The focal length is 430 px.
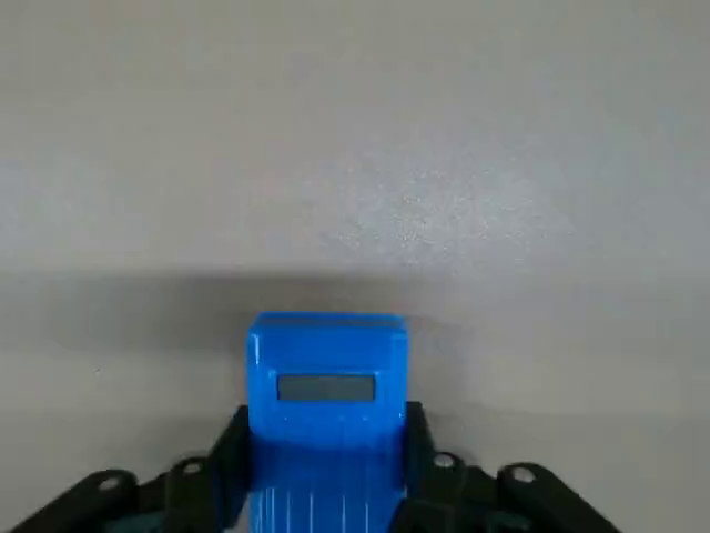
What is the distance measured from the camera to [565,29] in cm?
16.3

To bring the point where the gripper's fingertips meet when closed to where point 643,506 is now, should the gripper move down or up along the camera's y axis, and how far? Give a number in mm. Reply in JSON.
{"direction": "down", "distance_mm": 38}

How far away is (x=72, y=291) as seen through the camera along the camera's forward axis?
16.4 centimetres

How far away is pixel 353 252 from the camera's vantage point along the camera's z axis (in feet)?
0.538

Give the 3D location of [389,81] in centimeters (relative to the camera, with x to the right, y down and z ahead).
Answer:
(1.3, -7.1, 16.3)

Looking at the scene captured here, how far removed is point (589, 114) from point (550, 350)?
0.301 ft

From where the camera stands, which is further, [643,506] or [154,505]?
[643,506]

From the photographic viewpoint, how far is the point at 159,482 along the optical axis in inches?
4.24

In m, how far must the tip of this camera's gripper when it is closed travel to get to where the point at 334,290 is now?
0.047

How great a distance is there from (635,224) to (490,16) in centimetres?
9.7

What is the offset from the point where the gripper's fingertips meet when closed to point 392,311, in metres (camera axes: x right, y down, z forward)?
(0.022, -0.038, 0.009)

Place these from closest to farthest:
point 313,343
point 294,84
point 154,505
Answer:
point 154,505
point 313,343
point 294,84

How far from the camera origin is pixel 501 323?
165mm

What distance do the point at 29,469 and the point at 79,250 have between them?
3.41 inches

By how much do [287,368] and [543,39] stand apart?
153 mm

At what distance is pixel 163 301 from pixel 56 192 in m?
0.059

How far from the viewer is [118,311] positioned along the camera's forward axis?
164mm

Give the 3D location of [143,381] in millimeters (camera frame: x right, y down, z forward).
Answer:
(-82, 43, 164)

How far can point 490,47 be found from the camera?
0.163m

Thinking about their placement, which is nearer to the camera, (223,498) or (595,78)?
(223,498)

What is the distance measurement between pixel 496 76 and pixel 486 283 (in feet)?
0.261

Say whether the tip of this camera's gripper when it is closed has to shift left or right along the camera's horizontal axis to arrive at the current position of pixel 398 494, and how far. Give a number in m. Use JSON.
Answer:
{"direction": "right", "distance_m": 0.022}

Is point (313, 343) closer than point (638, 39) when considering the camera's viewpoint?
Yes

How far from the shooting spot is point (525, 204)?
164mm

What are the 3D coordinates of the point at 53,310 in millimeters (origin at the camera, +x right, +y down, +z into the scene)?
(-116, 16, 164)

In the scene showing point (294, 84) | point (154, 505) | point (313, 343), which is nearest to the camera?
point (154, 505)

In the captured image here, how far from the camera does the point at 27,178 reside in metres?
0.163
